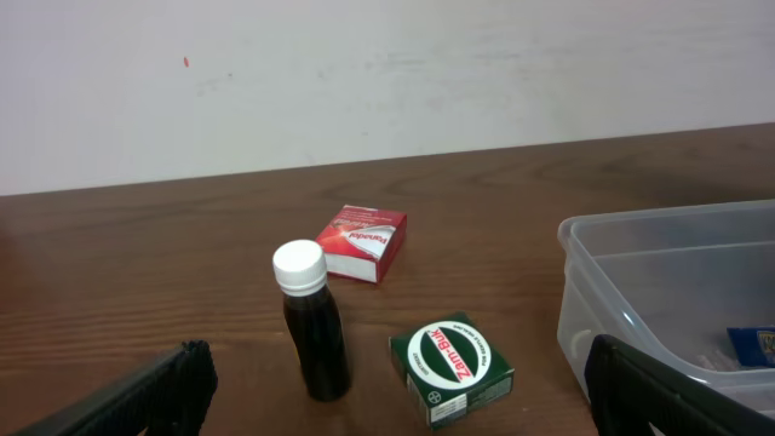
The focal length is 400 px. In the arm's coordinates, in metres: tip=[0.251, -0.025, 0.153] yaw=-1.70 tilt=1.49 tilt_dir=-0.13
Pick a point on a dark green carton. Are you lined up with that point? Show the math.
Dark green carton: pixel (455, 373)
Where the gripper would land if it went straight down: below the image
Offset right in the image ≈ 0.036 m
Offset up in the image ≈ 0.100 m
Image right, in the arm's axes = (cos(yaw), sin(yaw)) = (cos(-1.70), sin(-1.70)) = (-0.129, -0.992)
Image up, in the arm's axes = (-sin(yaw), cos(yaw)) = (0.992, -0.129)
Move = offset right × image right + offset up × image up = 0.036 × (-0.129, -0.992) + 0.100 × (0.992, -0.129) = (0.095, -0.049) m
Target = tip + move = (0.251, -0.025) + (0.095, -0.049) = (0.346, -0.074) m
Length of the move = √(0.095² + (-0.049)²) = 0.107 m
Lined up (within 0.02 m)? 0.107 ≥ 0.02, so no
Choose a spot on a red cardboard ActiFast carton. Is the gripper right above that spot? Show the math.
Red cardboard ActiFast carton: pixel (359, 240)
Where the gripper would land if it went straight down: below the image
Offset right in the image ≈ -0.036 m
Offset up in the image ≈ 0.243 m
Image right, in the arm's axes = (cos(yaw), sin(yaw)) = (cos(-1.70), sin(-1.70)) = (-0.129, -0.992)
Image up, in the arm's axes = (-sin(yaw), cos(yaw)) = (0.992, -0.129)
Move = offset right × image right + offset up × image up = -0.036 × (-0.129, -0.992) + 0.243 × (0.992, -0.129) = (0.246, 0.004) m
Target = tip + move = (0.251, -0.025) + (0.246, 0.004) = (0.497, -0.021) m
Length of the move = √(0.246² + 0.004²) = 0.246 m
Lined up (within 0.02 m)? 0.246 ≥ 0.02, so no
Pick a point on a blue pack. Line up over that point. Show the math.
Blue pack: pixel (755, 338)
Where the gripper would land if it went straight down: below the image
Offset right in the image ≈ 0.241 m
Offset up in the image ≈ 0.120 m
Image right, in the arm's axes = (cos(yaw), sin(yaw)) = (cos(-1.70), sin(-1.70)) = (-0.129, -0.992)
Image up, in the arm's axes = (-sin(yaw), cos(yaw)) = (0.992, -0.129)
Move = offset right × image right + offset up × image up = 0.241 × (-0.129, -0.992) + 0.120 × (0.992, -0.129) = (0.088, -0.255) m
Target = tip + move = (0.251, -0.025) + (0.088, -0.255) = (0.339, -0.280) m
Length of the move = √(0.088² + (-0.255)²) = 0.270 m
Lined up already (within 0.02 m)? 0.270 ≥ 0.02, so no
